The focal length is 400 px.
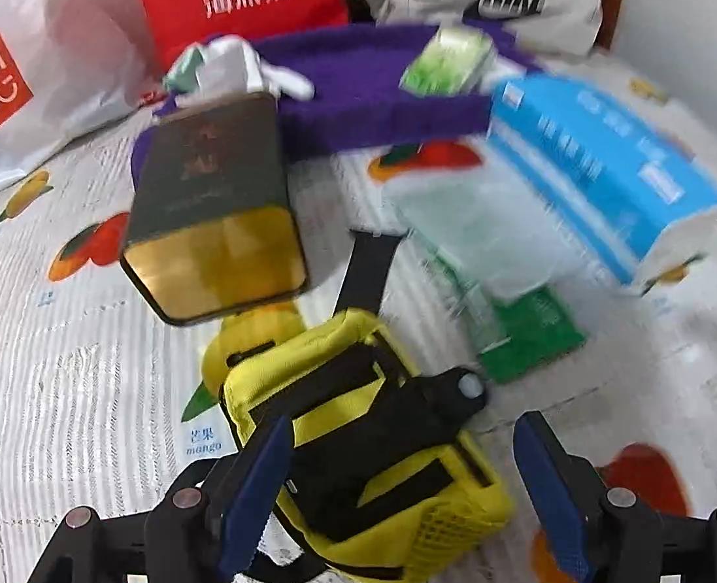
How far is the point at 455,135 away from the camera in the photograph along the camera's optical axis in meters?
0.277

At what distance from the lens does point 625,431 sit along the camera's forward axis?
0.470 ft

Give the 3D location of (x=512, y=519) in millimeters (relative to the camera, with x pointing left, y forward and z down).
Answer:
(-58, 128, 88)

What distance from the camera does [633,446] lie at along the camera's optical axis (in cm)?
13.8

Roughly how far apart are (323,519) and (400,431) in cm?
4.2

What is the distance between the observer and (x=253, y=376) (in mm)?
136

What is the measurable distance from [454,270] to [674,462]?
14.7cm

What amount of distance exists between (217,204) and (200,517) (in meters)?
0.120

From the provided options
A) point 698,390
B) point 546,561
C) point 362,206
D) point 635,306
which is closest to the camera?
point 546,561

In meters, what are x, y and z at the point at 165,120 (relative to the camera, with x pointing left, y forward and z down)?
(0.121, 0.211, -0.105)

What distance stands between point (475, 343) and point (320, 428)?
0.083 m

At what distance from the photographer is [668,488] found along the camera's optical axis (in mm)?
123

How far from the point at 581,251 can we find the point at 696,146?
0.282m

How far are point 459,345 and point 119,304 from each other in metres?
0.191

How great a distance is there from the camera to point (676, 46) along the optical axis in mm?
417

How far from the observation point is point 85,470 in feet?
0.485

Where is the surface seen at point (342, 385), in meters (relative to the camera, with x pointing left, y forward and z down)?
(0.006, 0.143, 0.034)

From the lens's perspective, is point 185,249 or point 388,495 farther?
point 185,249

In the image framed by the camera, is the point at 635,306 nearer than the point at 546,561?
No

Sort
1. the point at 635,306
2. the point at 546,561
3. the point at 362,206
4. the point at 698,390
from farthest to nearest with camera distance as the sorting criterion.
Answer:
the point at 362,206 → the point at 635,306 → the point at 698,390 → the point at 546,561

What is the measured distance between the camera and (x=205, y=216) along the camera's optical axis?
0.496 ft

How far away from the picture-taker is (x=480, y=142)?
278 millimetres

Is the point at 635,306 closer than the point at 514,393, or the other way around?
the point at 514,393
